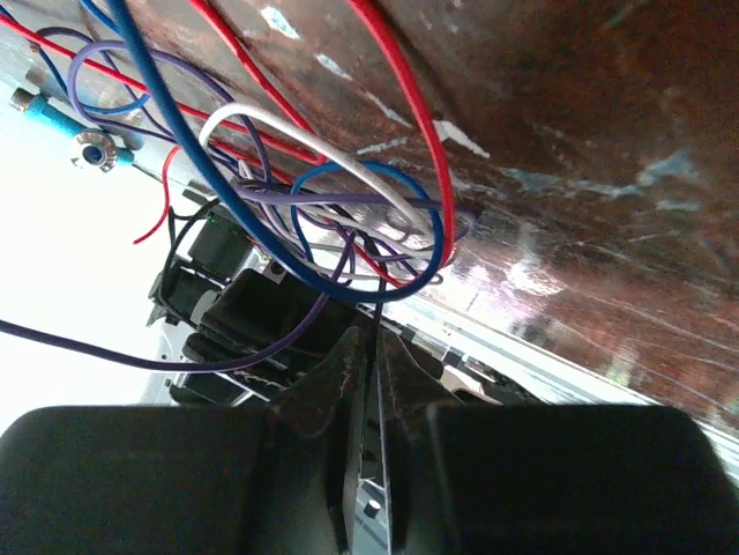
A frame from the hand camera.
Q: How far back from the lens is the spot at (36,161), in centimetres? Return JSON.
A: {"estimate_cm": 61.1}
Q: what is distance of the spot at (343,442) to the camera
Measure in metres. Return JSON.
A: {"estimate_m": 0.071}
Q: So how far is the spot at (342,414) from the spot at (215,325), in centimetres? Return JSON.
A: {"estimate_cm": 11.0}
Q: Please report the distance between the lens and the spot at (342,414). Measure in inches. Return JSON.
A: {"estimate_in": 3.1}
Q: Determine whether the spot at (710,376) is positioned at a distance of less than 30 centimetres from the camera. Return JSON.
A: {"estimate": true}
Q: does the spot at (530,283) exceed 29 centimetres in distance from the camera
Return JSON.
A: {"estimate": false}
